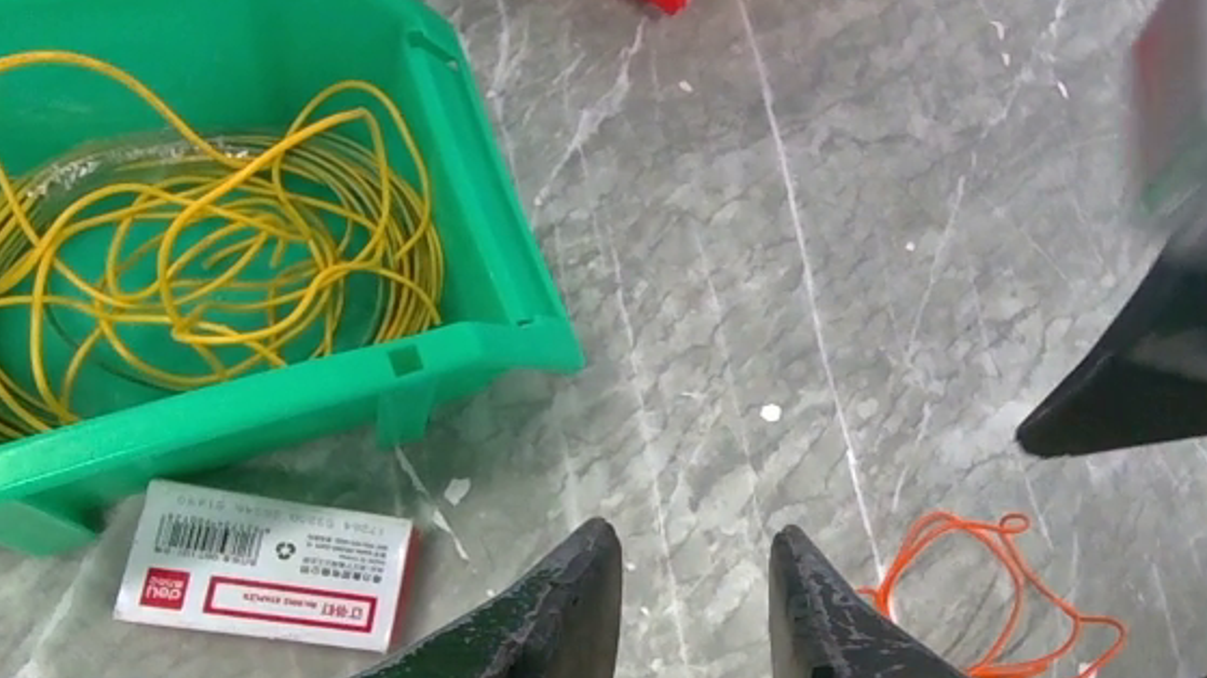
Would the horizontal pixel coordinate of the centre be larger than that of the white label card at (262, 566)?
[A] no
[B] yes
B
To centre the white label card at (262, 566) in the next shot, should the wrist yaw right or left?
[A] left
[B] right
A
